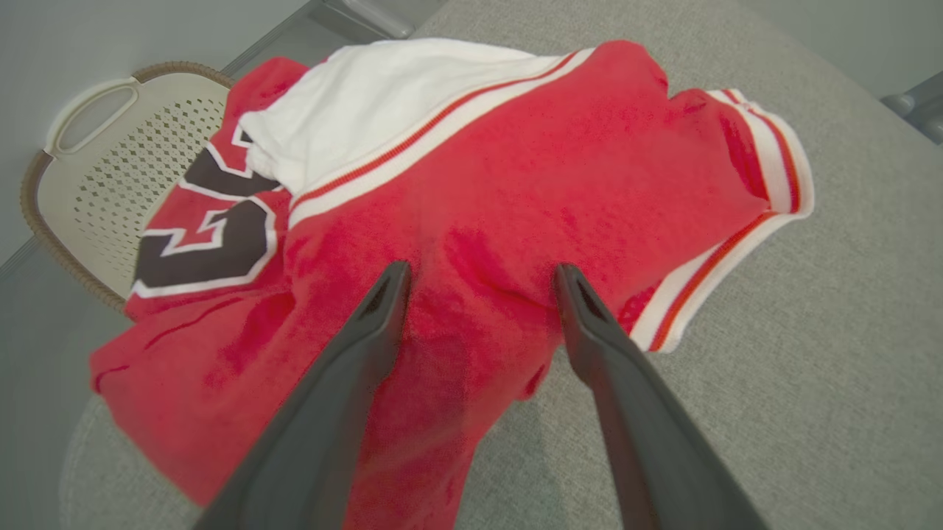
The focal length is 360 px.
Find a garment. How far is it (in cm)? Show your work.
Pixel: (479, 160)
Edges: (151, 460), (650, 57)
Size in the image = √((650 - 151)² + (460 - 57)²) = 641 px
Actual size ≈ 21.7 cm
Distance from the camera = focal length × actual size / size in the image = 360 × 21.7 / 641 = 12.2 cm
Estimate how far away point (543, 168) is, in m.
0.118
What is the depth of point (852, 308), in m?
0.171
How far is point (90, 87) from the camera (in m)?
0.355
